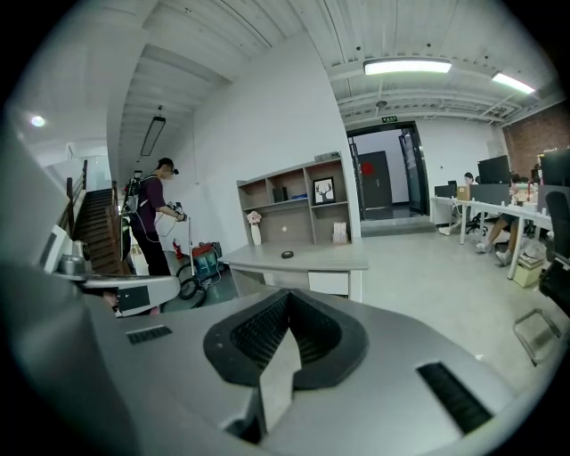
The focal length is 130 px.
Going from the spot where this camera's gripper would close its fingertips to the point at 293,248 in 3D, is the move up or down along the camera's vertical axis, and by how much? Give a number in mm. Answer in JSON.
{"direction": "down", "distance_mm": 123}

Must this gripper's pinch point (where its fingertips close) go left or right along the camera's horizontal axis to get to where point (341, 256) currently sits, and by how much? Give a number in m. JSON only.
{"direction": "right", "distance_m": 0.294}

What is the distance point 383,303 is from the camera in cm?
103.5

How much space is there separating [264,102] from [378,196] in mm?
4150

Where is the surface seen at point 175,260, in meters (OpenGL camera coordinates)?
(-2.518, -0.806, -2.420)

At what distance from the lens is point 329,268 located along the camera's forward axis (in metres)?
0.604

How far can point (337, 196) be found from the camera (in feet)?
3.060

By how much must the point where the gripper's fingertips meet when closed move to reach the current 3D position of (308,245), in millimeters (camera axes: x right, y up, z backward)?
(151, -100, -859)

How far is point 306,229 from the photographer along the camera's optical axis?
109.7cm

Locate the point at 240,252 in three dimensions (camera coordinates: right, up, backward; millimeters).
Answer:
(-397, -233, -1062)

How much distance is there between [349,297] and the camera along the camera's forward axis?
623 millimetres

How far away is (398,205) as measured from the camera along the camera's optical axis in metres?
3.396

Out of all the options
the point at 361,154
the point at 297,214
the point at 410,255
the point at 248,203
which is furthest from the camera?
the point at 361,154

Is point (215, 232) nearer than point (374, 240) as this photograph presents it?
Yes

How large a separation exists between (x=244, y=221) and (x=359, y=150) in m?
4.094

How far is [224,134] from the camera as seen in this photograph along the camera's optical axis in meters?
1.318

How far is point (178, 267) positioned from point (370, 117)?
16.730 ft

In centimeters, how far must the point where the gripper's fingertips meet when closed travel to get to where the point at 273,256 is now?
77.6

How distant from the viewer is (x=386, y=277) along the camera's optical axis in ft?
4.563

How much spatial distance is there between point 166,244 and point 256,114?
13.686 feet

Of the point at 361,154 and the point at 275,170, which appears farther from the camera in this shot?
the point at 361,154

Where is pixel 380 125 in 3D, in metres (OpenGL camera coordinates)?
(2.329, 2.522, -2.543)

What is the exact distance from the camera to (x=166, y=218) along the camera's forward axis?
105.28 inches

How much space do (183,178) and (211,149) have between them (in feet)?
3.169

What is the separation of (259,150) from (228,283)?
4.748 ft

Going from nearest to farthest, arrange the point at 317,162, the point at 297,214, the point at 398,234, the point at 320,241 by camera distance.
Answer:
the point at 317,162, the point at 320,241, the point at 297,214, the point at 398,234

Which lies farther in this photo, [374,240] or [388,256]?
[374,240]
